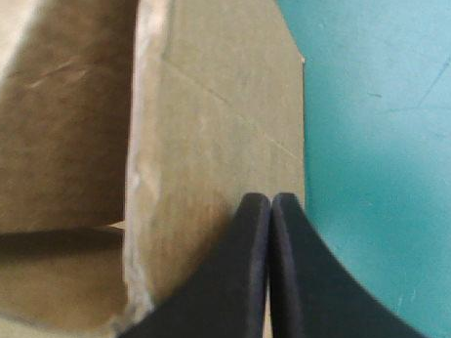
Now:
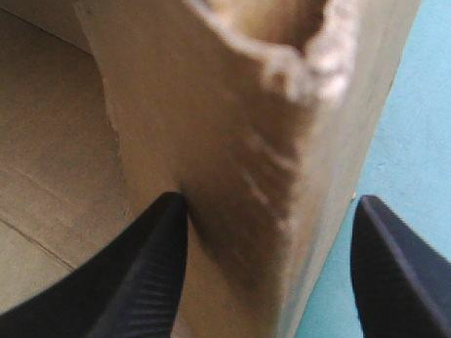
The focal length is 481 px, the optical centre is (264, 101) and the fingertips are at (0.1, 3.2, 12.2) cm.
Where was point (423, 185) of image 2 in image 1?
[359, 32]
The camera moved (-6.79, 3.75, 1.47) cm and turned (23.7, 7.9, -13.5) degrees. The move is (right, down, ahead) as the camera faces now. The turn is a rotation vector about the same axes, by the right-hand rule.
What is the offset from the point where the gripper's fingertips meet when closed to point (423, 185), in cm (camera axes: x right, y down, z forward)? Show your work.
Same point in image 1: (359, 32)
Lens distortion: small
Without the rotation = (359, 32) rotated by (-23.7, -7.9, 13.5) degrees = (283, 250)
Disparity in x = 283 − 423 = -140 px
Pixels from centre = 283 − 264 = 19 px
Depth = (focal length × move right − pixels from centre × move ahead) ÷ disparity = (481 × (-6.79) − 19 × 1.47) ÷ (-140) = (-3265.99 − 27.93) ÷ (-140) = -3293.92 ÷ (-140) = 23.5 cm
Right of the camera = (x − centre x) × depth ÷ focal length = (423 − 264) × 23.5 ÷ 481 = 7.8 cm
Down from the camera = (y − centre y) × depth ÷ focal length = (185 − 101) × 23.5 ÷ 481 = 4.1 cm
Offset = (right, down, depth) − fingertips = (7.8, 4.1, 23.5) − (0.1, 3.2, 12.2) = (7.7, 0.9, 11.3) cm
Is that point where the fingertips would close? no
